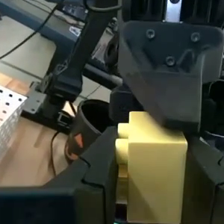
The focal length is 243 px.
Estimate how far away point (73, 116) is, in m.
0.683
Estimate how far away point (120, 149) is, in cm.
8.5
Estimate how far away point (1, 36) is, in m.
3.104
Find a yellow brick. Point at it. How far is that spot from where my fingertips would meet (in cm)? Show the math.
Where the fingertips would meet: at (144, 135), depth ≈ 11.0 cm
Yellow brick: at (153, 158), depth ≈ 8.2 cm
Ahead = object depth - fingertip depth = 8.2 - 11.0 = -2.8 cm
Right of the fingertips ≈ 0.1 cm
Down from the fingertips ≈ 0.3 cm
Distance = sqrt(ahead^2 + right^2 + down^2) = sqrt((-2.8)^2 + 0.1^2 + 0.3^2) = 2.8 cm
